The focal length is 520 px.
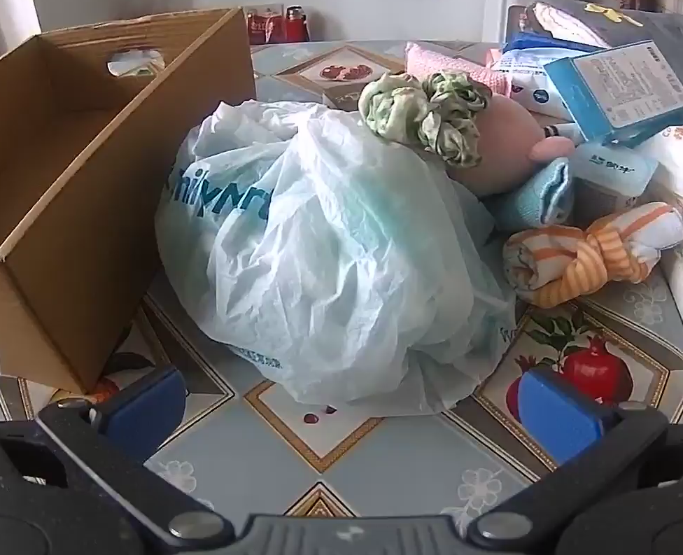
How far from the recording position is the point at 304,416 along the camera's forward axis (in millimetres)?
298

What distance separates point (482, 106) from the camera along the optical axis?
1.026 feet

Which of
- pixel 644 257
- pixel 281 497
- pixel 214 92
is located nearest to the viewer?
pixel 281 497

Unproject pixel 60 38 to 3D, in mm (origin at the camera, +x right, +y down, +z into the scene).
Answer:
(-346, -287, 525)

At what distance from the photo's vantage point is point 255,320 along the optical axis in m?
0.274

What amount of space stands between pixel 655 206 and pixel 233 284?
10.91 inches

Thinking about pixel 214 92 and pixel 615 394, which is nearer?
pixel 615 394

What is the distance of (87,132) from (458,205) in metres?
0.457

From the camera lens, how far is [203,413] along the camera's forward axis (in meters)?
0.302

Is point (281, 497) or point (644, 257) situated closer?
point (281, 497)

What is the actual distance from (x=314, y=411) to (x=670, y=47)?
0.613 metres

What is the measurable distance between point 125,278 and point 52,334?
3.18 inches

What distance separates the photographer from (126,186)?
1.104ft

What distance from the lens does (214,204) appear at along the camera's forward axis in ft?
1.017

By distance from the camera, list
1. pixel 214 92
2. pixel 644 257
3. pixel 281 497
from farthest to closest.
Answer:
pixel 214 92
pixel 644 257
pixel 281 497

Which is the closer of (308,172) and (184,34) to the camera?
(308,172)

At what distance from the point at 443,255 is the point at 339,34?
188.0cm

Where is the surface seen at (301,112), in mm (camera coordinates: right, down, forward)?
(-28, -114, 349)

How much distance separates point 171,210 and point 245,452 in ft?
0.544

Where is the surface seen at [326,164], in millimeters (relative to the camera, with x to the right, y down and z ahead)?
(-9, -63, 287)

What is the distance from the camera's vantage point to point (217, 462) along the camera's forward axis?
27.9 centimetres

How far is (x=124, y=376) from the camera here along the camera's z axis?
1.074ft

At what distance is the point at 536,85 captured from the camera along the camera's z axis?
39.7 centimetres
